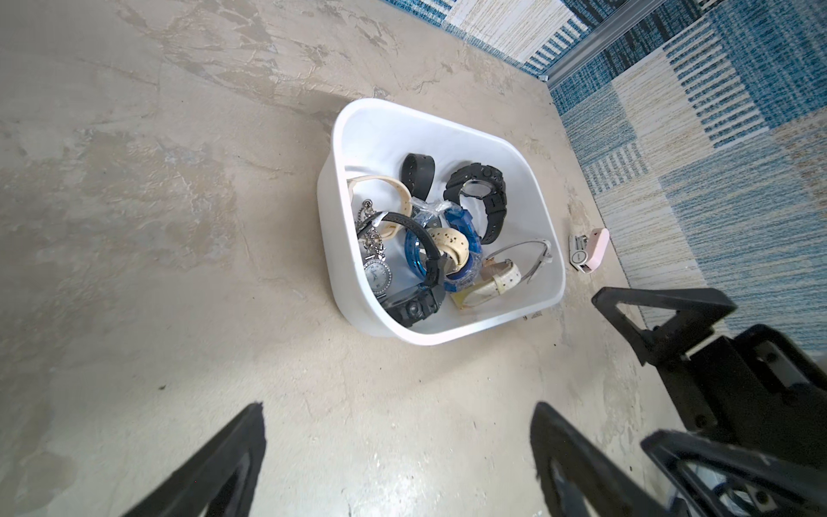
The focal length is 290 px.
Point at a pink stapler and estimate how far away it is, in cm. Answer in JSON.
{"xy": [587, 250], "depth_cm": 43.7}
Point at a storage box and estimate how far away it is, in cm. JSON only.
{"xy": [339, 135], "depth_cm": 17.7}
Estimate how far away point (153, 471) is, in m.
0.137
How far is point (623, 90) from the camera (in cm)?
57.5
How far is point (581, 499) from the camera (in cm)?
7.8
